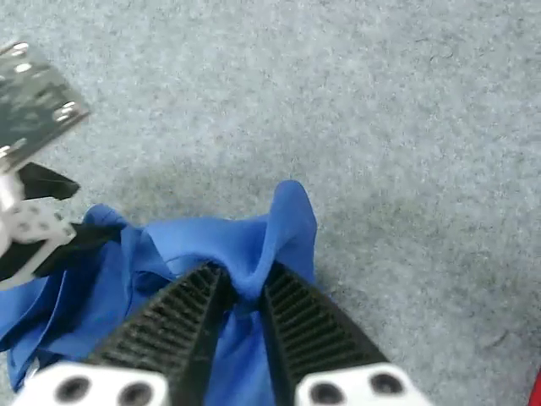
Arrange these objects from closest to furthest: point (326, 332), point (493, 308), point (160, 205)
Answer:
point (326, 332)
point (493, 308)
point (160, 205)

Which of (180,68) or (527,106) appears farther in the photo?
(180,68)

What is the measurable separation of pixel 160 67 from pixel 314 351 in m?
0.28

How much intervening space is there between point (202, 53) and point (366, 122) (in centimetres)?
13.9

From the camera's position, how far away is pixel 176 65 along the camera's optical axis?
30.5 cm

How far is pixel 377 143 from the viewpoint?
0.27m

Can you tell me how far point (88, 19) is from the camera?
0.33 meters

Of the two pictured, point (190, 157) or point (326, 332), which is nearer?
point (326, 332)

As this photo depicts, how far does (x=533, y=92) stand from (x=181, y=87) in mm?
251

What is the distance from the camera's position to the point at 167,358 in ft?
0.27

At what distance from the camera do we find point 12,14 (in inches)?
13.34

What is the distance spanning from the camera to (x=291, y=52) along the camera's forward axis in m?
0.29

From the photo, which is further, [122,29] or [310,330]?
[122,29]

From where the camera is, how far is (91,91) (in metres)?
0.31

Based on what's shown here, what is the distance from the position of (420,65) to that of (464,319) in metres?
0.17

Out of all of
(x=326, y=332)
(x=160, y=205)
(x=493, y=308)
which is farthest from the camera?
(x=160, y=205)

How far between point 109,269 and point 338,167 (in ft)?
0.54

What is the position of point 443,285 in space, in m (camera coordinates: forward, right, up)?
(0.245, 0.112, -0.055)

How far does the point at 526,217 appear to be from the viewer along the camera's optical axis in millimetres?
246

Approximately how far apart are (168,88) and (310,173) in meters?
0.13

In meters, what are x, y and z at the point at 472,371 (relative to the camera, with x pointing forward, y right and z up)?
(0.233, 0.125, -0.105)

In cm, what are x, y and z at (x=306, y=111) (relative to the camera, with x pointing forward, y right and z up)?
(28.2, 3.0, 6.4)

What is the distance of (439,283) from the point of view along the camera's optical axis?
245 mm
